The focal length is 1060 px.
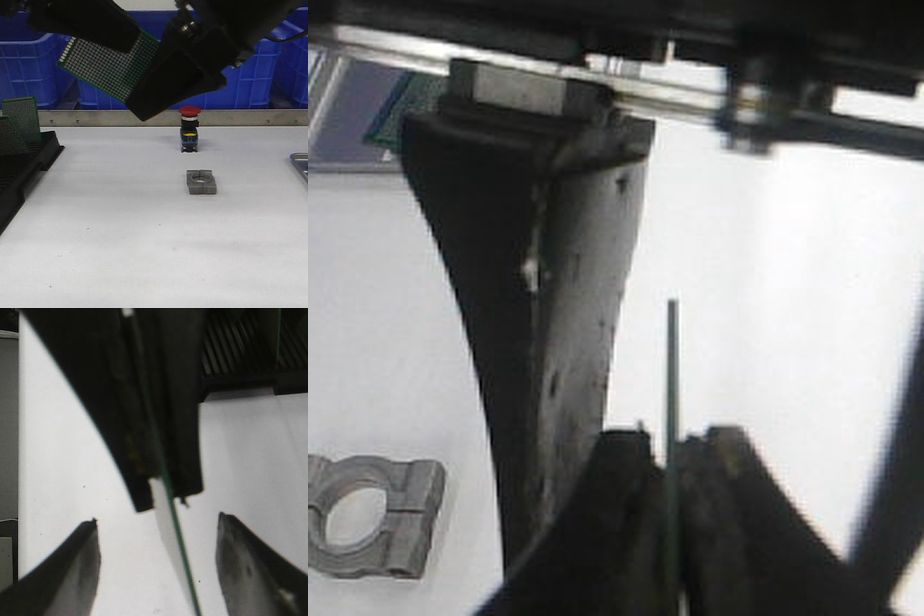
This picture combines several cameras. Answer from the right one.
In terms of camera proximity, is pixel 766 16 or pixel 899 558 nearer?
pixel 766 16

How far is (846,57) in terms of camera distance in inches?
4.95

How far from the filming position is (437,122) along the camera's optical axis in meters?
0.137

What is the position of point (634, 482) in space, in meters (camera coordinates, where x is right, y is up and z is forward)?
(0.002, -0.018, 0.113)

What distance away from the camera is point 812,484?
0.351 metres

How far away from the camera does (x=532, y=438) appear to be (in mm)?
152

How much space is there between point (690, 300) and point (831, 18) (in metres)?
0.282

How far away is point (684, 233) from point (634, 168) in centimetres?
25.3

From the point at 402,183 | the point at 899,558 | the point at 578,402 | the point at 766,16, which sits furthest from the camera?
the point at 402,183

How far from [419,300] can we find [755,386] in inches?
5.46

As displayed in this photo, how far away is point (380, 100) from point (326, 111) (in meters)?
0.025

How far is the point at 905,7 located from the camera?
0.382 feet

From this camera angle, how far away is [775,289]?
1.303ft

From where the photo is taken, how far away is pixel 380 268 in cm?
43.6

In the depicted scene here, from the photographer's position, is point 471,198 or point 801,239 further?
point 801,239

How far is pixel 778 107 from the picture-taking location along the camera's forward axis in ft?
0.447

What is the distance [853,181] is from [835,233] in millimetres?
27

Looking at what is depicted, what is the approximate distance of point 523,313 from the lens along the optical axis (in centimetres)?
14.4

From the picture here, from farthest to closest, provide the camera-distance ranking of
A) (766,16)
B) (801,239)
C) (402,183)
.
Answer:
1. (402,183)
2. (801,239)
3. (766,16)

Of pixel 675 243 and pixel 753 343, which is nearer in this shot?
pixel 753 343

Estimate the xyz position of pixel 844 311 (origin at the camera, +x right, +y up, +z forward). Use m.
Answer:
(0.084, -0.001, 0.386)

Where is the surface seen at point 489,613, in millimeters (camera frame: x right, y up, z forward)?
(-10, -24, 85)

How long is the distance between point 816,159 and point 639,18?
1.000ft
